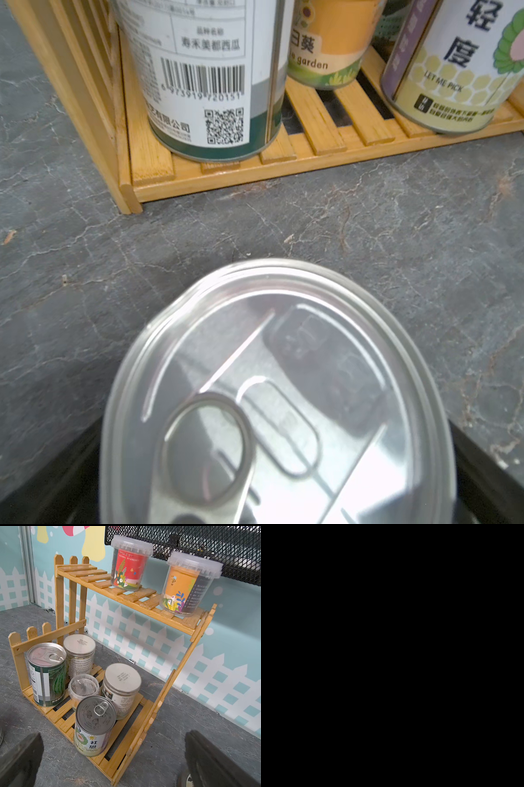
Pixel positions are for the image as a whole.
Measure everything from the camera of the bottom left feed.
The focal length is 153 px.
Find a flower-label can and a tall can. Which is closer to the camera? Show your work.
Flower-label can: at (94, 726), depth ~ 26.5 cm
Tall can: at (46, 672), depth ~ 29.7 cm
Depths: 26.5 < 29.7
Closer: flower-label can
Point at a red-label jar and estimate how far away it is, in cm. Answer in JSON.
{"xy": [130, 566], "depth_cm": 24.4}
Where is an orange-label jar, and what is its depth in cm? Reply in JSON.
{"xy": [190, 584], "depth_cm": 19.3}
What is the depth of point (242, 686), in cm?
45.3
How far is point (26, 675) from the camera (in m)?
0.367
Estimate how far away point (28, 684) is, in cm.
38.7
